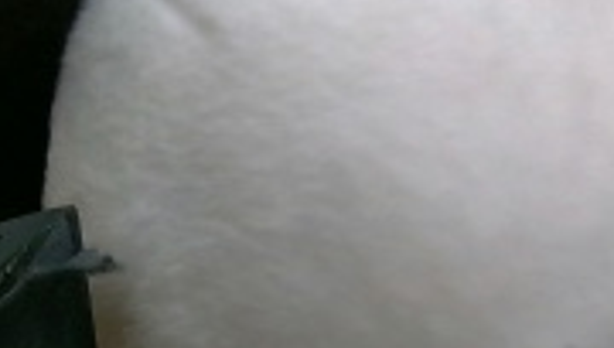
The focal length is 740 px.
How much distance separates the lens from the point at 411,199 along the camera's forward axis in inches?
3.32

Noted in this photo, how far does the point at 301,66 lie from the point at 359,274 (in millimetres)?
25

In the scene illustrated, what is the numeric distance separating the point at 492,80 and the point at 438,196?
1.5 centimetres

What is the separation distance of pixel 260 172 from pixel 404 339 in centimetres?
2.6

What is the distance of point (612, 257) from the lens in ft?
0.279

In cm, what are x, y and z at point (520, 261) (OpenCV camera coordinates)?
(2.5, 1.0, 8.4)

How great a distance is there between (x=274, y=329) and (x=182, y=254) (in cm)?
1.5

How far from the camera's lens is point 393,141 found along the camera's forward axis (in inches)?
3.36

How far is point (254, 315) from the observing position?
92 millimetres

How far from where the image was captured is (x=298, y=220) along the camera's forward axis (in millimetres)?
88

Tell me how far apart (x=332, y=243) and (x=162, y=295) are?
2.0cm

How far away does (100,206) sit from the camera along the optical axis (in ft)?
0.283

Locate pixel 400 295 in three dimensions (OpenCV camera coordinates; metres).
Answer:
(0.011, 0.014, 0.085)

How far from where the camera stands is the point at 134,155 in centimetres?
9.5

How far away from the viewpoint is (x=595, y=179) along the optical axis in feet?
0.279

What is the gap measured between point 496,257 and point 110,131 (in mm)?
49

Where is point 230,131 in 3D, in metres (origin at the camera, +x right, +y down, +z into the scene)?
(-0.009, -0.005, 0.091)

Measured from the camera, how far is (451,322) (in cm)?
8.5
